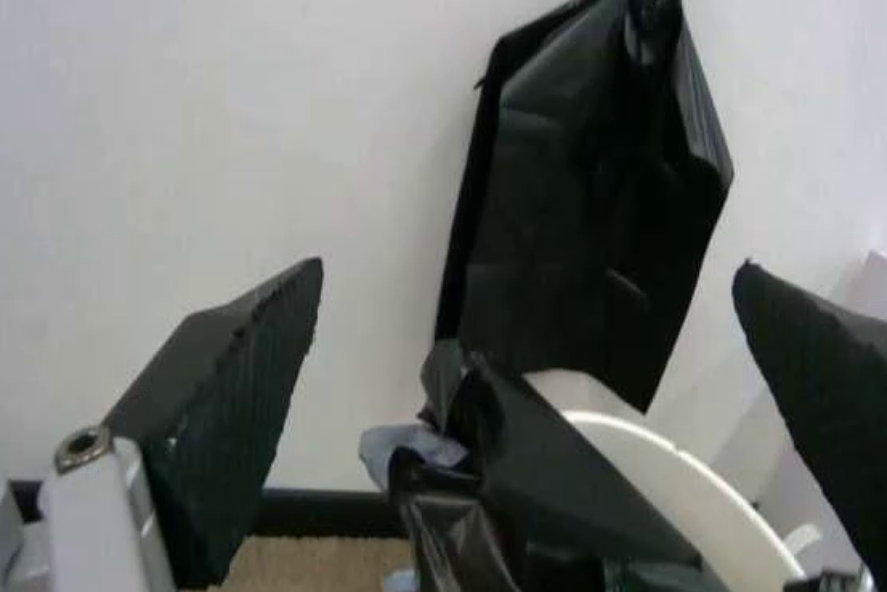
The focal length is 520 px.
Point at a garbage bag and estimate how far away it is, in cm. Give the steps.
Pixel: (599, 169)
Opposite edges: (482, 93), (732, 172)
Apparent size = √((732 - 482)² + (172 - 93)²) = 262 px
Actual size ≈ 26.4 cm
Distance from the camera = focal length × actual size / apparent size = 520 × 26.4 / 262 = 52.4 cm
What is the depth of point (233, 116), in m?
0.472
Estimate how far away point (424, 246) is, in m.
0.567
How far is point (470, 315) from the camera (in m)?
0.557
